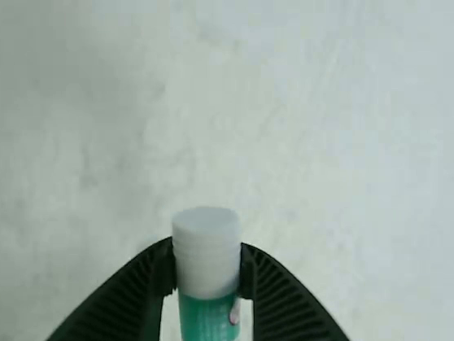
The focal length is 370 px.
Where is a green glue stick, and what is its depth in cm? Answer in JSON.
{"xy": [206, 232], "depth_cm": 11.4}
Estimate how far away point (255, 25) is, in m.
0.209
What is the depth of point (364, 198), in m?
0.234
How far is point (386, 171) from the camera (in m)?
0.232
